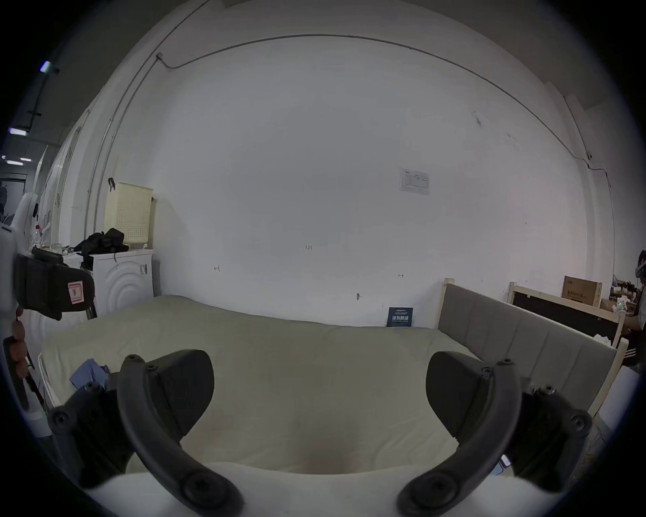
Q: Along the viewing direction, how far away is the spot at pixel x=316, y=277?
Options: 23.4 inches | 91.6 inches | 181.0 inches | 46.3 inches
A: 46.3 inches
Q: Find the depth of the spot at pixel x=404, y=210.
Options: 44.9 inches | 24.9 inches | 7.6 inches | 13.8 inches
A: 44.9 inches
Q: From where this photo was taken, how far away is the spot at pixel x=297, y=226?
Options: 139.5 inches | 45.6 inches | 243.9 inches | 79.8 inches
A: 45.6 inches
Q: Give the depth of the spot at pixel x=335, y=100 relative to the camera.
Options: 20.2 inches | 42.5 inches
A: 42.5 inches
Q: Give the 3D distance separating the spot at pixel x=413, y=291 and the spot at pixel x=187, y=125.
Options: 88.7 inches | 129.4 inches
A: 88.7 inches
Q: Can you tell how far the spot at pixel x=187, y=125 is from the camera?
Options: 17.2 inches | 69.3 inches | 43.5 inches | 27.3 inches
A: 43.5 inches
